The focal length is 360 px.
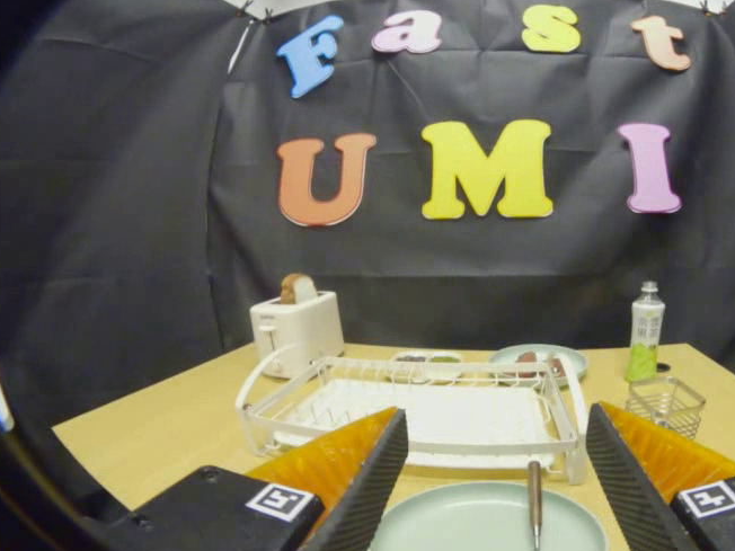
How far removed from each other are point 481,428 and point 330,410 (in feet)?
0.74

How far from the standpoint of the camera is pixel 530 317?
85.8cm

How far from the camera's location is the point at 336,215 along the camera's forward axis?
997 millimetres

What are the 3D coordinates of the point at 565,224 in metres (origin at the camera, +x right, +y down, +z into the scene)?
(0.493, -0.151, 0.813)

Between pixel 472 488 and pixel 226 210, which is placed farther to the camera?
pixel 226 210

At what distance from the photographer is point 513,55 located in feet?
2.67

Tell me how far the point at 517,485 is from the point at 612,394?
0.33m

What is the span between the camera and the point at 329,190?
1.00 meters

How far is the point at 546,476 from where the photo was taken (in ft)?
0.97

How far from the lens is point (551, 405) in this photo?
1.437 ft

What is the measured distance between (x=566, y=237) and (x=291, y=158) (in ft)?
2.68

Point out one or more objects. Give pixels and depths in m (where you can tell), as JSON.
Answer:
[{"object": "white toaster", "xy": [295, 329], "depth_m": 0.655}, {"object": "wooden table", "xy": [162, 427]}, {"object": "metal spoon", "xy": [536, 541]}, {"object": "small wire basket", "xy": [665, 402]}, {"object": "white dish rack", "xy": [415, 406], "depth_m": 0.520}, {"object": "green bottle", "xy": [644, 332], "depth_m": 0.468}]

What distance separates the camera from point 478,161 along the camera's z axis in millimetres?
880

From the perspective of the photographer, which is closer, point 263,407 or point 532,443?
point 532,443

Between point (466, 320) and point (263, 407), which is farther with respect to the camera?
point (466, 320)

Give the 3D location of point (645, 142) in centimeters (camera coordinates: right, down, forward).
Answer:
(70.4, -42.4, 69.5)

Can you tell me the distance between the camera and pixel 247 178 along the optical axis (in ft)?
3.41

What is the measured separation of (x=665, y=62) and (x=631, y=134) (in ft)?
1.16
